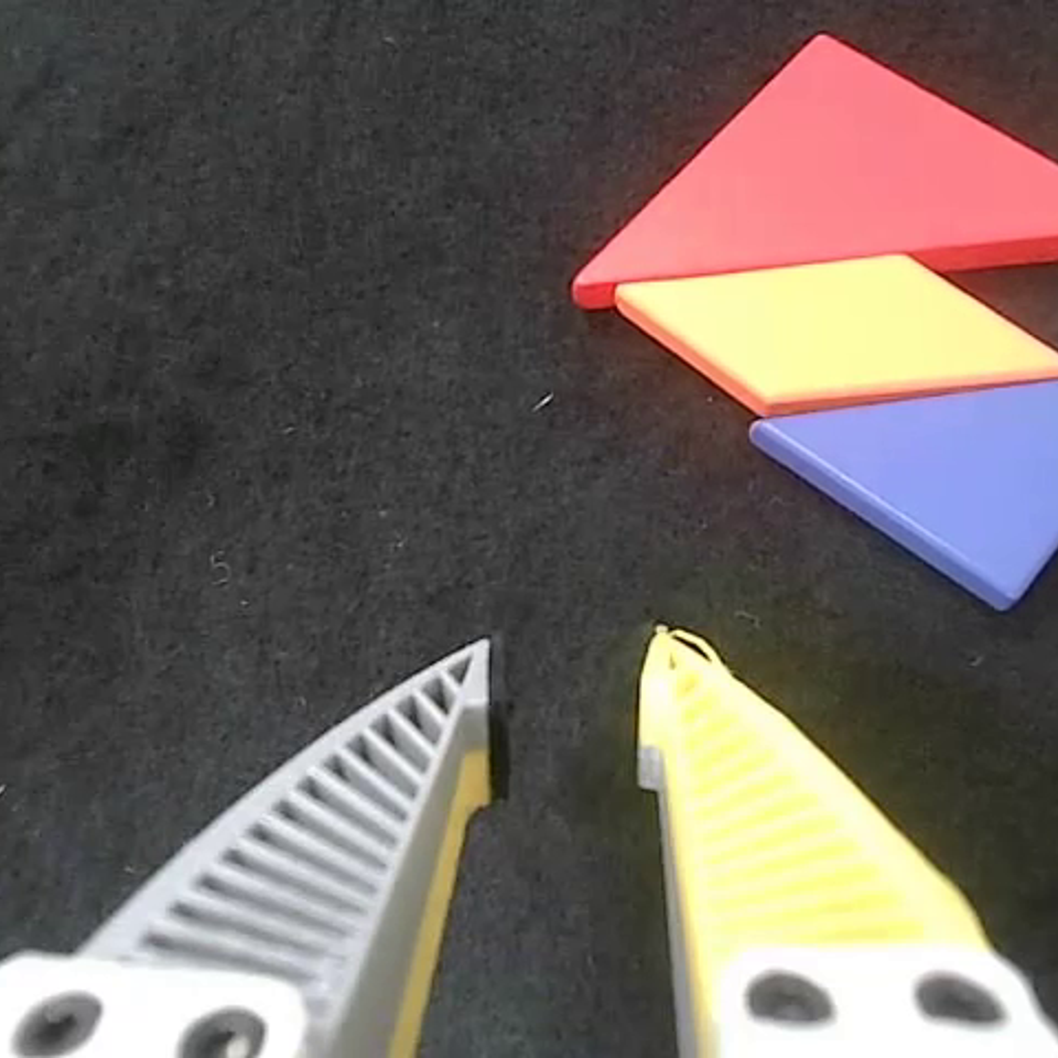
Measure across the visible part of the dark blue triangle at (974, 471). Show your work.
Actual size ≈ 3.3 cm
Opposite edges: (964, 393), (992, 608)
Size in the image = sqrt((992 - 964)^2 + (608 - 393)^2) = 217 px
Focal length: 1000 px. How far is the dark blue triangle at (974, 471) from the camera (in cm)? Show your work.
Distance from the camera = focal length * actual size / size in the image = 1000 * 3.3 / 217 = 15.2 cm
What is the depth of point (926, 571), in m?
0.155
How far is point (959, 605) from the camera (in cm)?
15.3
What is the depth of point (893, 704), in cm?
15.0
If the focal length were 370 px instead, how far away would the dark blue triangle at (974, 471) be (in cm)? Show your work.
Distance from the camera = focal length * actual size / size in the image = 370 * 3.3 / 217 = 5.6 cm
